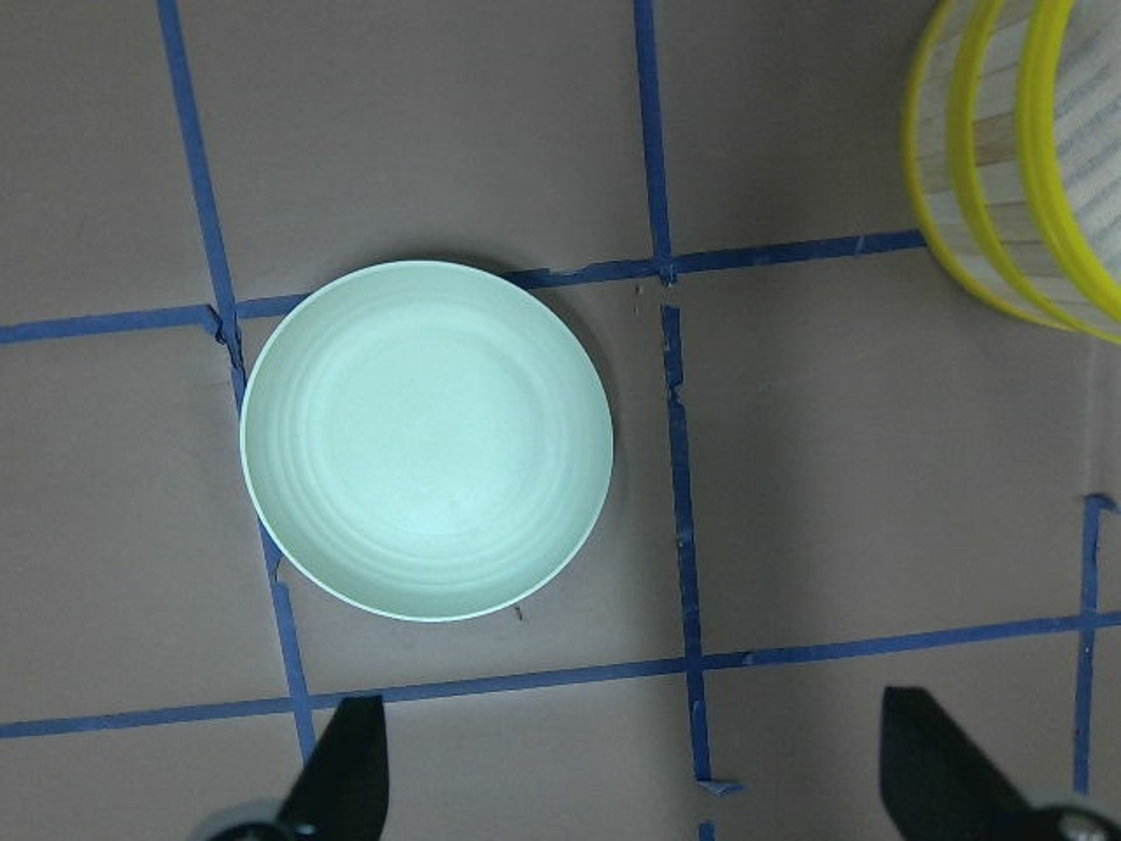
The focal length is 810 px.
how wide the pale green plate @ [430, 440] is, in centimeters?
19.9
